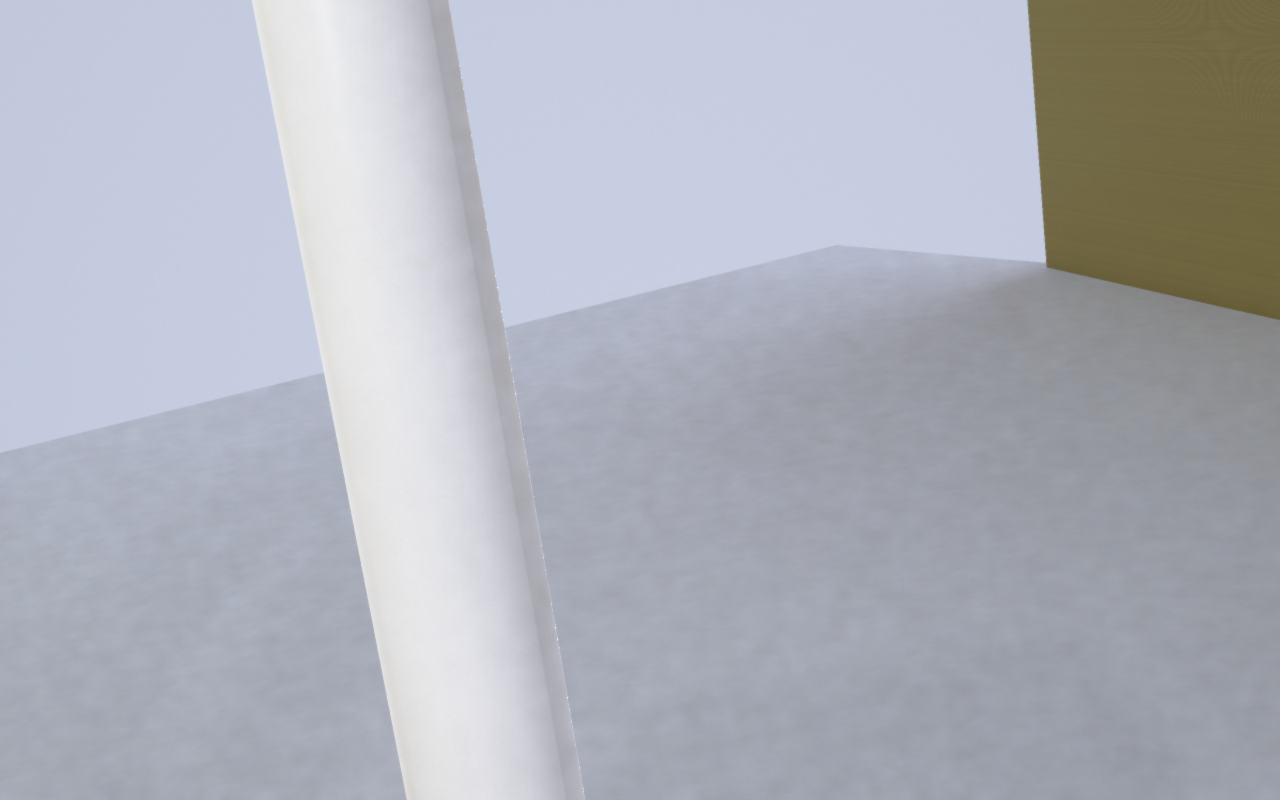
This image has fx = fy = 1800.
Prompt: Is it more than 80 centimetres from the camera to the surface at <388, 188>?
Response: Nope.

Prompt: The surface at <308, 388> is how far from the camera? A rough figure will do. Spell it out.
Response: Five hundred fifty centimetres.

Prompt: How far is the surface at <286, 87> located from the surface at <251, 689>? A rough figure will do. Spell it out.
Response: Two hundred eighty-six centimetres.

Prompt: Which of the two, the surface at <251, 689> or the surface at <399, 635>, is further from the camera?
Response: The surface at <251, 689>.

